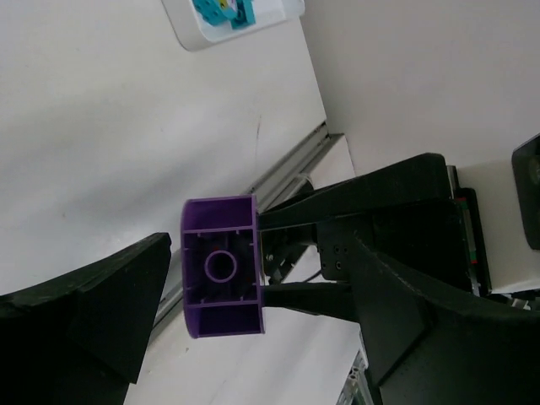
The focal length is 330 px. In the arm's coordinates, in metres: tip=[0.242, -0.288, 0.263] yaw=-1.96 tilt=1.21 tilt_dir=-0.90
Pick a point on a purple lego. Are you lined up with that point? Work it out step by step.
Purple lego: at (218, 228)
Spot straight below the gripper: (48, 234)
Gap right in the image ≈ -0.015 m, after correcting for the viewing angle (in raw pixels, the point is right of the landing spot)
Gap up in the image ≈ 0.007 m
Image right, in the arm's axes = (cos(yaw), sin(yaw)) = (cos(-1.96), sin(-1.96)) = (-0.379, -0.925)
Image up, in the arm's axes = (-sin(yaw), cos(yaw)) = (0.925, -0.379)
Move = gap right · image right + gap up · image up = -0.015 · (-0.379, -0.925) + 0.007 · (0.925, -0.379) = (0.012, 0.011) m
Goal = tip + move = (0.242, -0.288) + (0.012, 0.011) = (0.254, -0.277) m
Distance to move = √(0.012² + 0.011²) = 0.016 m
Lined up (within 0.02 m)? 0.016 < 0.02, so yes
